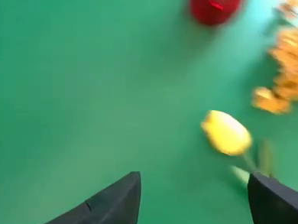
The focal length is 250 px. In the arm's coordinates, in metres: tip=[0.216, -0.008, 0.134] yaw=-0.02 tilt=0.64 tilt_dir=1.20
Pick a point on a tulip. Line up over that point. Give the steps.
Tulip: pixel (225, 131)
Spot straight below the gripper: (140, 193)
Offset right in the picture ≈ 0.084 m
Offset up in the picture ≈ 0.062 m
Picture right, in the arm's axes = (cos(yaw), sin(yaw)) = (cos(-0.02), sin(-0.02)) = (1.000, -0.020)
Picture up, in the arm's axes = (-sin(yaw), cos(yaw)) = (0.020, 1.000)
Move = offset right · picture right + offset up · picture up = 0.084 · (1.000, -0.020) + 0.062 · (0.020, 1.000) = (0.085, 0.060) m
Target = tip + move = (0.216, -0.008) + (0.085, 0.060) = (0.301, 0.052) m
Distance to move = √(0.085² + 0.060²) = 0.104 m
Lined up already (within 0.02 m)? 0.104 ≥ 0.02, so no
